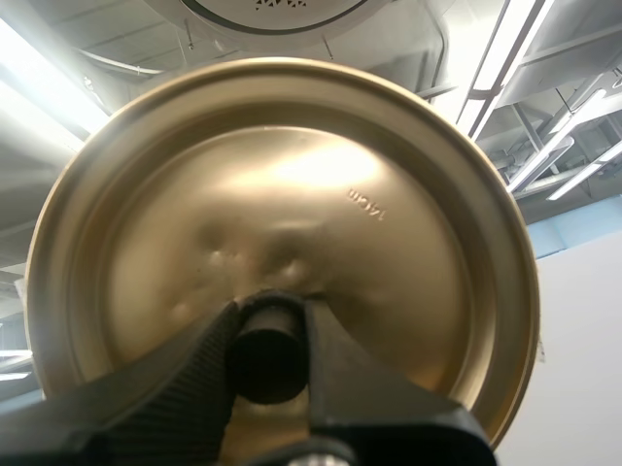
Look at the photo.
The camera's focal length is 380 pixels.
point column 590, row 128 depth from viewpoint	4.51 m
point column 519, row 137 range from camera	4.45 m
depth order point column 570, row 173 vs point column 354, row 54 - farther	point column 570, row 173
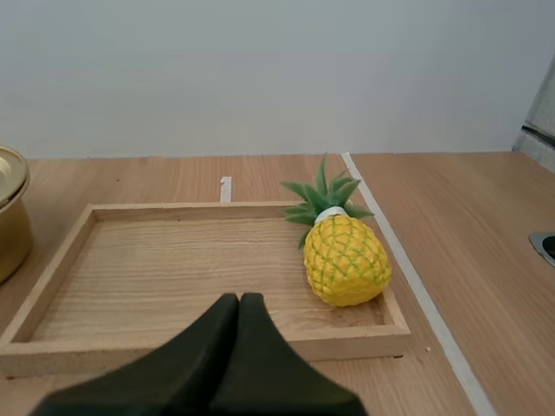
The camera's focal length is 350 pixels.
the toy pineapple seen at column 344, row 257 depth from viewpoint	0.23 m
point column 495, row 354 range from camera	0.24 m
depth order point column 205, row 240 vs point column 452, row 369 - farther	point column 205, row 240
